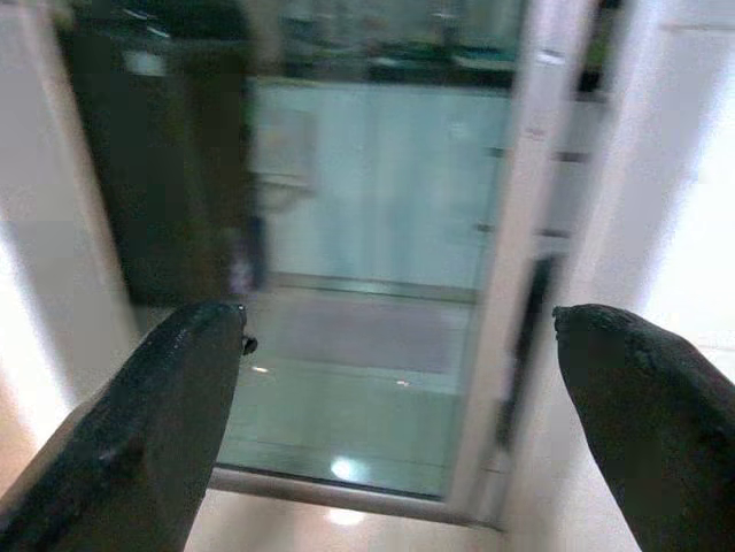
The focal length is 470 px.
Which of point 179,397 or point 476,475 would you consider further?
point 476,475

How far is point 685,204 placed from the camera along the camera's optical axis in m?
0.436

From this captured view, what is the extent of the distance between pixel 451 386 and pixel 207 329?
77.1 centimetres

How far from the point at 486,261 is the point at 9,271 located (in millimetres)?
632

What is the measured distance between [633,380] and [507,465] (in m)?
0.818

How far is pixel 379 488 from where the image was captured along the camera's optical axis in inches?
35.38

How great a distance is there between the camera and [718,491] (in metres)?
0.061

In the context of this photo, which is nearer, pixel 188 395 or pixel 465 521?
pixel 188 395

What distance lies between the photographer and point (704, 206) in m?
0.407

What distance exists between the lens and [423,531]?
0.833 metres

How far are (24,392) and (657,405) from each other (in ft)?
2.500

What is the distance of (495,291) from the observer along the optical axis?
0.679 metres

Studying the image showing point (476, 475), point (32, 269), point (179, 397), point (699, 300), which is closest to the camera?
point (179, 397)

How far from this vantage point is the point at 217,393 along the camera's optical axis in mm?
86

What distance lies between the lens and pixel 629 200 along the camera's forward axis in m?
0.534

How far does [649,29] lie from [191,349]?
56.9cm

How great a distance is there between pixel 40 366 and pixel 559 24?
0.781 m

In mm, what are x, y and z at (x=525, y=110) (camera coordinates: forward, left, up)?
(555, -187, 191)

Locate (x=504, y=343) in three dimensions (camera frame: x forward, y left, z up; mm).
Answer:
(689, -201, -107)

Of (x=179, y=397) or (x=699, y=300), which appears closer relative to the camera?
(x=179, y=397)

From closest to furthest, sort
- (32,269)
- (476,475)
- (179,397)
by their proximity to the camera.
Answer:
(179,397) → (32,269) → (476,475)

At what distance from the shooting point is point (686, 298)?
42.2cm

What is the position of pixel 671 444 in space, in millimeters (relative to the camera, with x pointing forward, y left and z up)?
(69, -45, -26)
